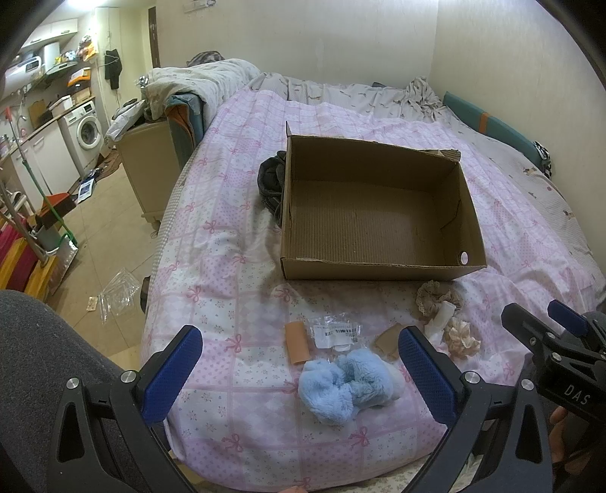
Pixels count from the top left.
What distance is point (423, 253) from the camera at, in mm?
That's 355 millimetres.
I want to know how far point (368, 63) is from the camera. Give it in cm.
It's 125.3 centimetres away.
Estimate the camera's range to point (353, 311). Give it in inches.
It's roughly 11.6 inches from the lens.
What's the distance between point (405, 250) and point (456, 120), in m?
Around 1.374 metres.
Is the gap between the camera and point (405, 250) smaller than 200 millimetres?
No
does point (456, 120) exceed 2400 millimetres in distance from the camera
No
